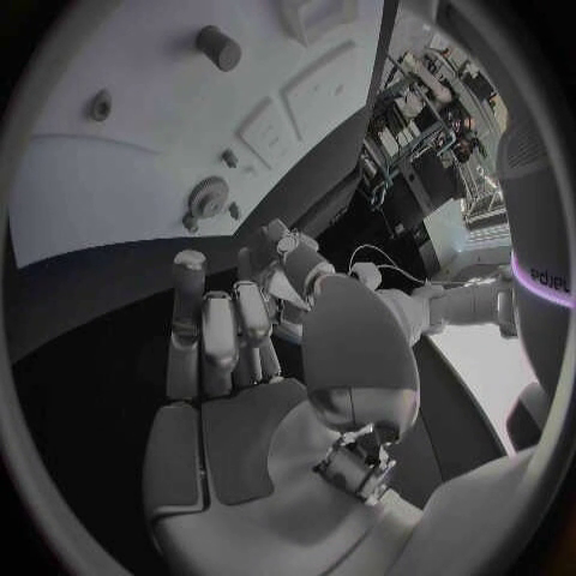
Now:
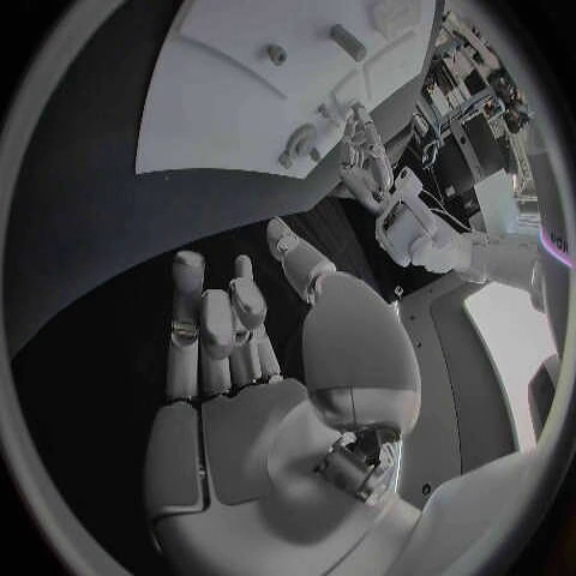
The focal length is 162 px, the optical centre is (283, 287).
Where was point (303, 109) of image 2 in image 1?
[195, 160]
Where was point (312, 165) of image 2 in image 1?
[234, 222]
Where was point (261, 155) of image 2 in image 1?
[154, 222]
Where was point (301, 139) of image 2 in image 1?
[204, 196]
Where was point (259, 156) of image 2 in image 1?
[153, 223]
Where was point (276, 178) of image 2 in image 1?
[191, 240]
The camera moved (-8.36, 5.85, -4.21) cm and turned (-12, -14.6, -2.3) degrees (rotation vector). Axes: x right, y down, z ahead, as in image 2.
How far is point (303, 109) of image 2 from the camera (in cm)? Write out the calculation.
Same point in image 1: (195, 160)
Lens distortion: too large to triangulate
Estimated depth ~ 17.7 cm
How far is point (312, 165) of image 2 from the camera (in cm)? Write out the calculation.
Same point in image 1: (234, 222)
Lens distortion: too large to triangulate
Estimated depth ~ 37.2 cm
